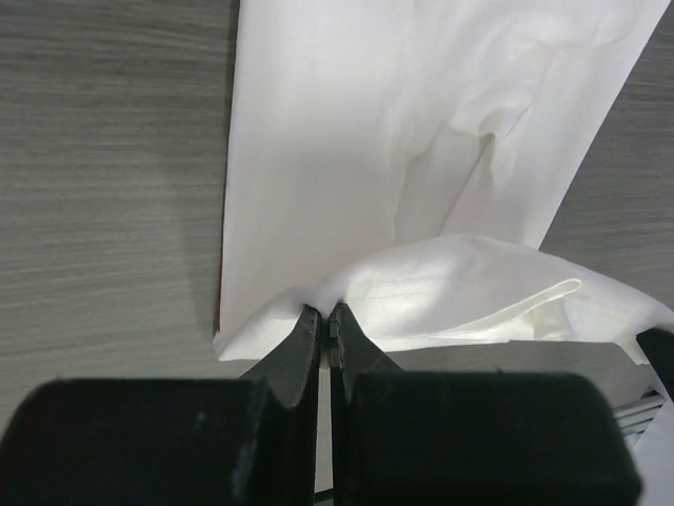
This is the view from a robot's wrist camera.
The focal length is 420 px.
In this image, which is closer: point [325, 268] or point [85, 148]?
Answer:
Point [85, 148] is closer.
Depth reading at point [573, 220] in inches?
Answer:
13.6 inches from the camera.
Point [561, 61]: less than 20 inches from camera?
Answer:
Yes
Determine whether point [289, 359] or point [620, 477] is closer to the camera.
Answer:
Point [620, 477], it seems.
